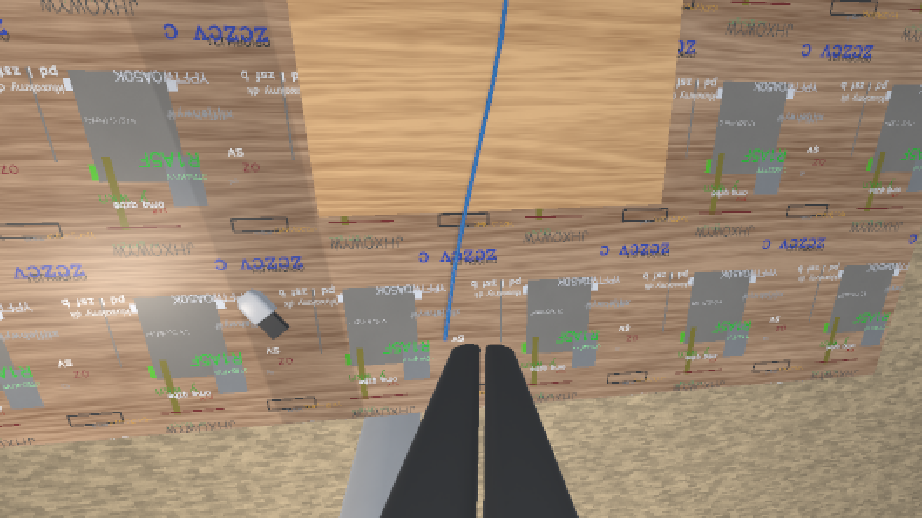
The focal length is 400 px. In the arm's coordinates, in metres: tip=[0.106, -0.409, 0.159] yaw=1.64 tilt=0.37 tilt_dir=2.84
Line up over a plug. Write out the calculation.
Plug: pixel (262, 313)
Where the gripper would land: (442, 227)
Error right in the picture ≈ -0.139 m
Error up in the picture ≈ -0.064 m
Picture right, in the arm's axes = (cos(yaw), sin(yaw)) = (cos(1.64), sin(1.64)) = (-0.069, 0.998)
Picture up, in the arm's axes = (-sin(yaw), cos(yaw)) = (-0.998, -0.069)
Move = error right * picture right + error up * picture up = -0.139 * (-0.069, 0.998) + (-0.064) * (-0.998, -0.069) = (0.073, -0.134) m
Goal = tip + move = (0.106, -0.409) + (0.073, -0.134) = (0.179, -0.543) m
Length of the move = sqrt(0.073^2 + (-0.134)^2) = 0.153 m
Lined up before the move (within 0.02 m)? 0.153 >= 0.02, so no
